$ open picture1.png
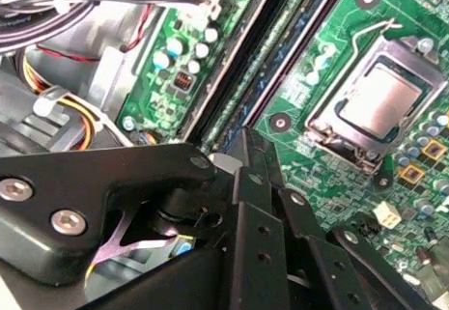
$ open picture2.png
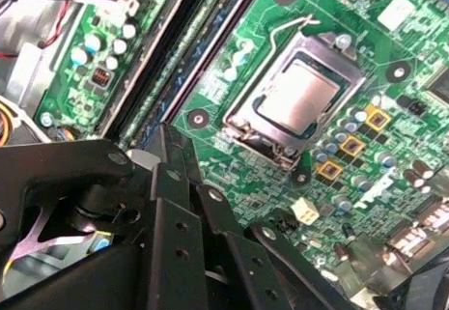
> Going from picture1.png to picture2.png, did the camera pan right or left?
right
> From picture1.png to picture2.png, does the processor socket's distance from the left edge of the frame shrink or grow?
shrink
